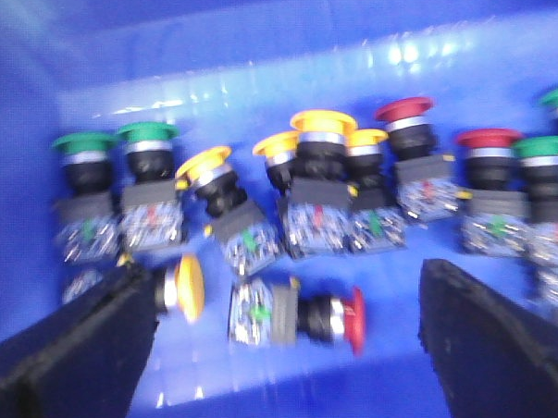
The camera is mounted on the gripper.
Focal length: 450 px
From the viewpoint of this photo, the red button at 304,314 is 0.267 m away.
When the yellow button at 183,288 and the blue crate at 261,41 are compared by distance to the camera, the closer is the yellow button.
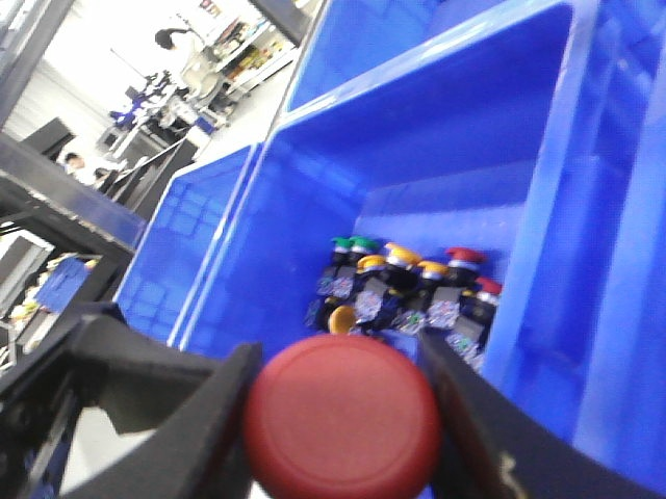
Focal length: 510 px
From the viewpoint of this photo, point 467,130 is 0.483 m away.
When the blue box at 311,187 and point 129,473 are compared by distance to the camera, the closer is point 129,473.
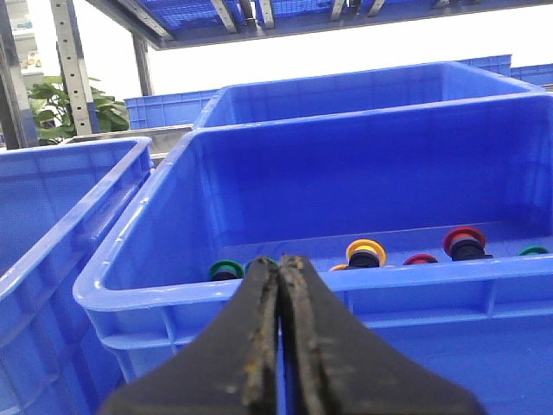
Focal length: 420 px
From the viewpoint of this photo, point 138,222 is 0.299 m away.
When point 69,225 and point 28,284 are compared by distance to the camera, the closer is point 28,284.
